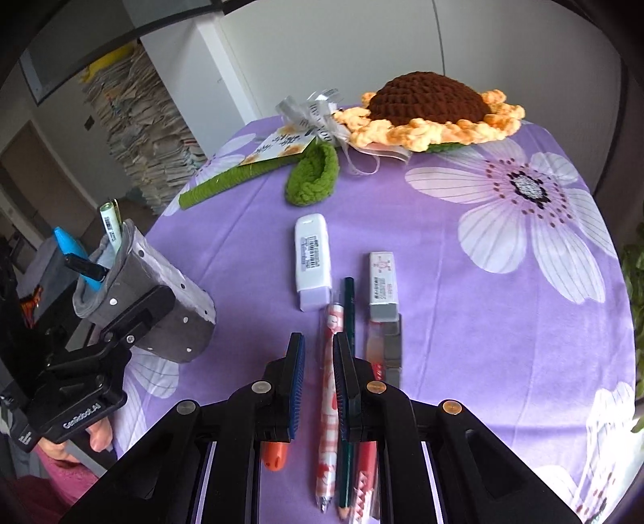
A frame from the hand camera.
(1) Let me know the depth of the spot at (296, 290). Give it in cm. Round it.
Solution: 18 centimeters
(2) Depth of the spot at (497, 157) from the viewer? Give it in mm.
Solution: 205 millimeters
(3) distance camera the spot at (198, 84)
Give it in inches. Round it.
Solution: 19 inches
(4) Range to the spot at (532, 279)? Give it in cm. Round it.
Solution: 13 centimeters
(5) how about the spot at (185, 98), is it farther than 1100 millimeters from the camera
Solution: Nope
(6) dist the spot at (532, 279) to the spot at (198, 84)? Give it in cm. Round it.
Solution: 83 centimeters
